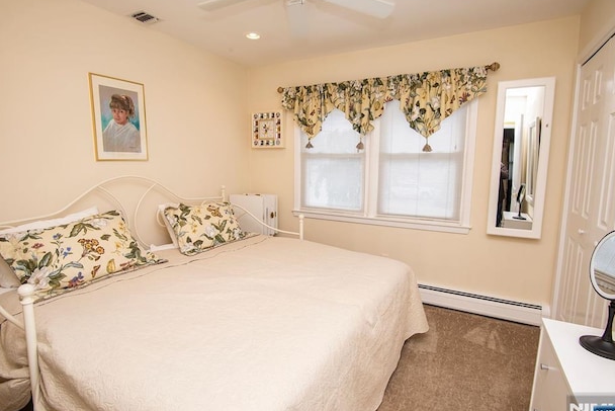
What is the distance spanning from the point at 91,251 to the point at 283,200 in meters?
2.17

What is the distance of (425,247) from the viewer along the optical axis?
311cm

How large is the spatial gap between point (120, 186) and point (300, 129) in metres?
1.89

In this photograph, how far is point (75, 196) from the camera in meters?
2.31

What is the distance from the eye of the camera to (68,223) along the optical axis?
6.71ft

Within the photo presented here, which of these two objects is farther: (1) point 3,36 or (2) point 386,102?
(2) point 386,102

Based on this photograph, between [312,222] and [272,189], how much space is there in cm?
64

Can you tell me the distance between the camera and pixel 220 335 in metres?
1.31

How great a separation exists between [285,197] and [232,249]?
1.32 meters

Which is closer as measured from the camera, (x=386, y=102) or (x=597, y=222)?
(x=597, y=222)

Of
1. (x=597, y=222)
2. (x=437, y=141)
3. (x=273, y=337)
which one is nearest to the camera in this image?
(x=273, y=337)

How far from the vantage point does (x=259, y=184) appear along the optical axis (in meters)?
3.95

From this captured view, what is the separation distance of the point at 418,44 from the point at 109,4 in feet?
8.23

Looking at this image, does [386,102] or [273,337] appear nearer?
[273,337]

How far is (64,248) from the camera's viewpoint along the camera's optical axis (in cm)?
184

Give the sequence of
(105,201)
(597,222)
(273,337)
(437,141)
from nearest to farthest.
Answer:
(273,337) < (597,222) < (105,201) < (437,141)

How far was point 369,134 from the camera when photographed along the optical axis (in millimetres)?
3236

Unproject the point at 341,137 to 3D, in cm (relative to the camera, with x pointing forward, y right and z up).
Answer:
(341, 36, 72)

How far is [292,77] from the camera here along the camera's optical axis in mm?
3595

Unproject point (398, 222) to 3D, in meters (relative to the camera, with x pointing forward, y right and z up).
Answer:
(3.20, 0.90, -0.17)

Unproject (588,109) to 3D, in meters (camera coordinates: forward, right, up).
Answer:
(2.15, 1.87, 0.64)

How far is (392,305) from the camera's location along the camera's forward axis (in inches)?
74.9

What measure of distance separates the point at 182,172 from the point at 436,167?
241cm
